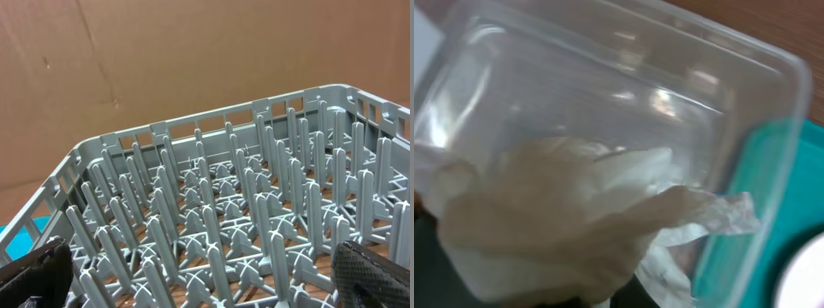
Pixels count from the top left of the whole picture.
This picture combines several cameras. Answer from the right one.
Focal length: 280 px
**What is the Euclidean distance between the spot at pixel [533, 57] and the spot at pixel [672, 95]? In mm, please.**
154

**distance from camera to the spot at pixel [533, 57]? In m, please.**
0.292

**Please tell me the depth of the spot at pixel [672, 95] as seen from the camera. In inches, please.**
11.6

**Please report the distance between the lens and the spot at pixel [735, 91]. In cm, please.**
27.1

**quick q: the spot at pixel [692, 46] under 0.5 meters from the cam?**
Yes.

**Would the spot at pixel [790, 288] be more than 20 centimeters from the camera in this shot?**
Yes.

